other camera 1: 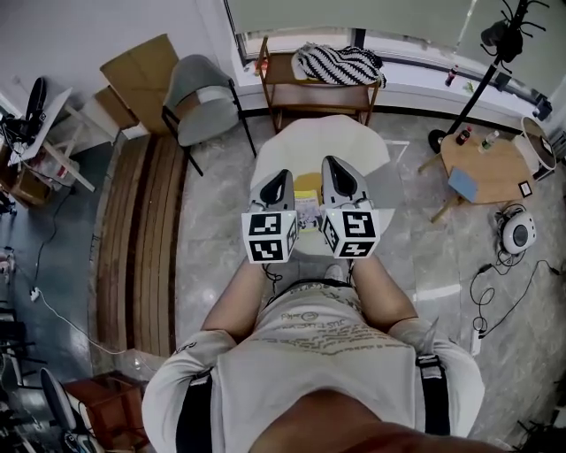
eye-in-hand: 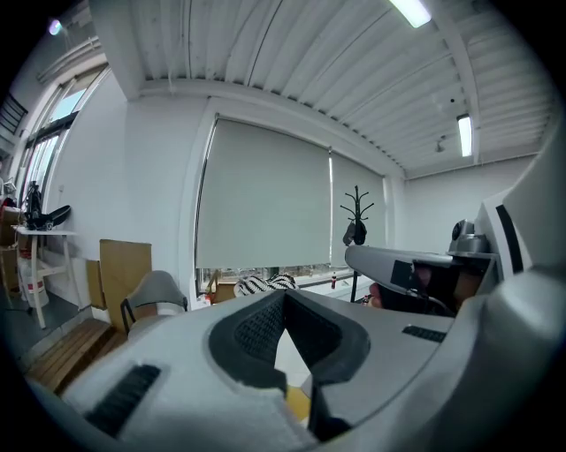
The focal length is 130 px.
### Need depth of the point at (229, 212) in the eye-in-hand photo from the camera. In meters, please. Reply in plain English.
Measured from the camera, the point at (229, 212) in the eye-in-hand photo is 1.37 m away.

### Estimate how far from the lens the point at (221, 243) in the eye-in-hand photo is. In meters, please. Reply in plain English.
From the look of it, the point at (221, 243) in the eye-in-hand photo is 1.32 m from the camera.

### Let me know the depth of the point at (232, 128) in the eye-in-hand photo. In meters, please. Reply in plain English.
Relative to the camera, the point at (232, 128) in the eye-in-hand photo sits at a depth of 1.37 m.

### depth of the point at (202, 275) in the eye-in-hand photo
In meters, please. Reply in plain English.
The camera is separated from the point at (202, 275) in the eye-in-hand photo by 1.35 m.

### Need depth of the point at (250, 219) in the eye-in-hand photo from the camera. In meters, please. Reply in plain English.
The distance from the camera to the point at (250, 219) in the eye-in-hand photo comes out to 1.45 m.

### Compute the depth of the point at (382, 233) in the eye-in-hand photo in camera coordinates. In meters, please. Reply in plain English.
Measured from the camera, the point at (382, 233) in the eye-in-hand photo is 2.48 m away.

